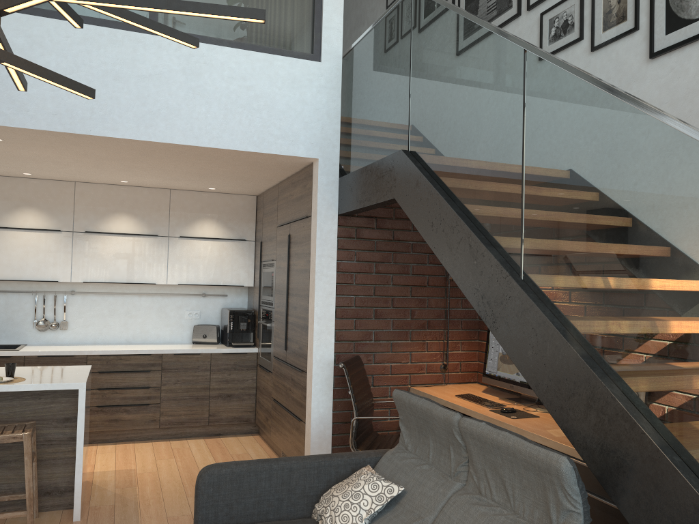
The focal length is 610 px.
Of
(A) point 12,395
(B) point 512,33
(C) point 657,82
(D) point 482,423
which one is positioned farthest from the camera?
(B) point 512,33

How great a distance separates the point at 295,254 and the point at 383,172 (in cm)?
144

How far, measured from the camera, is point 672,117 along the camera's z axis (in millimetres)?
1778

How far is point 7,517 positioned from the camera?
3426 millimetres

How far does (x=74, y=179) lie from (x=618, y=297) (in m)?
5.05

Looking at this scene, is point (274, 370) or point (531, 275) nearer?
point (531, 275)

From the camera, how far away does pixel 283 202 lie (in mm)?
5241

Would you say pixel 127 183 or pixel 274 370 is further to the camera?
pixel 127 183

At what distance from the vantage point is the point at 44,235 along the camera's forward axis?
18.3 feet

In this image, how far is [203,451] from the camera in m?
5.33

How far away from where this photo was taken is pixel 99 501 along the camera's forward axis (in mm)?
4061

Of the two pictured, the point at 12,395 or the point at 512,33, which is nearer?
the point at 12,395

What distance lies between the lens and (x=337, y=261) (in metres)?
4.38

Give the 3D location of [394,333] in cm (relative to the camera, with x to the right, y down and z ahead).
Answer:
(33, 54, 452)

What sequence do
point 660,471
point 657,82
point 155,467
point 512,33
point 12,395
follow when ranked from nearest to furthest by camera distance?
1. point 660,471
2. point 657,82
3. point 12,395
4. point 512,33
5. point 155,467

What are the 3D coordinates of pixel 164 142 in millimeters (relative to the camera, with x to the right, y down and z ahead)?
(-1217, -782, 3975)

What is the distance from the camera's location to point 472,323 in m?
4.76

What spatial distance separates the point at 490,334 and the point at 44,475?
3.12 meters

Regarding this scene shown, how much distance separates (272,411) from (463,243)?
318 cm

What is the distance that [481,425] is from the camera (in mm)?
2315

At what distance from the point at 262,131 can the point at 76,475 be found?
252 centimetres

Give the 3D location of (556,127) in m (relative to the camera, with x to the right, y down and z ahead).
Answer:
(0.77, -0.50, 2.26)

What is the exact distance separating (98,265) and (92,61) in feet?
7.95
